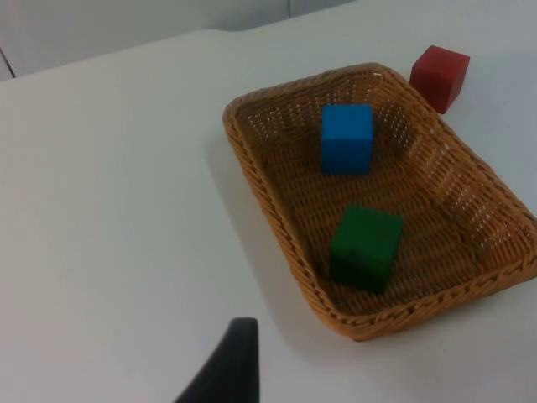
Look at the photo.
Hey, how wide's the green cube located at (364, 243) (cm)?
I'd put it at 5.0 cm.
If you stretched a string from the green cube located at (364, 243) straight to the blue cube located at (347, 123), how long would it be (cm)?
Straight line: 14.6 cm.
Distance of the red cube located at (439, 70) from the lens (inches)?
The red cube located at (439, 70) sits about 22.4 in away.
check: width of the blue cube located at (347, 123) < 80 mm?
Yes.
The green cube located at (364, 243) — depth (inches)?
Roughly 16.1 in from the viewpoint.
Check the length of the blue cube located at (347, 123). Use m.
It measures roughly 0.068 m.
